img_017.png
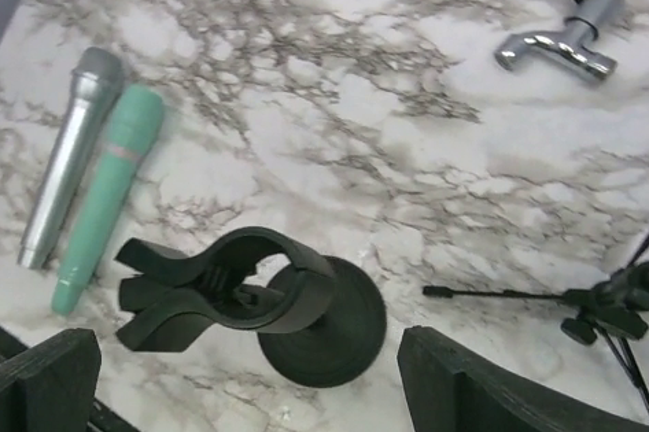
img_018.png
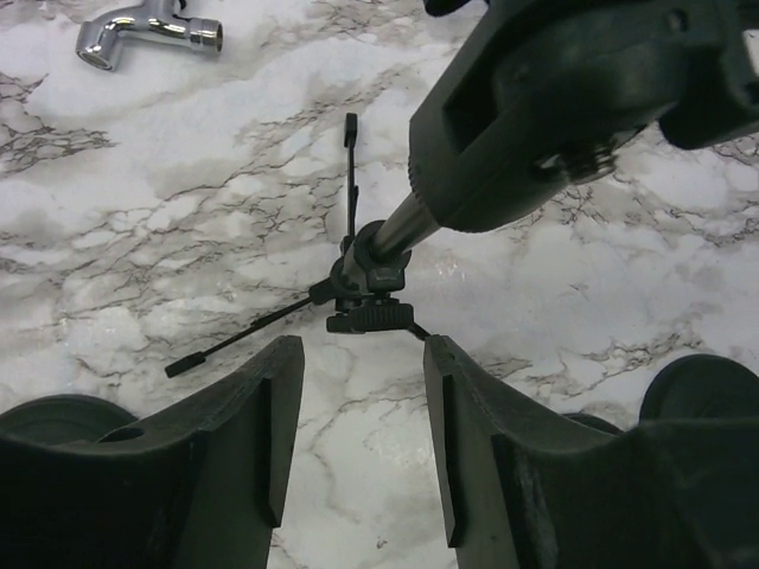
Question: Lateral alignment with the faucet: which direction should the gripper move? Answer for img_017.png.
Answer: Right.

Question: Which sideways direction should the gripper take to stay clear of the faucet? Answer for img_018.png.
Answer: Right.

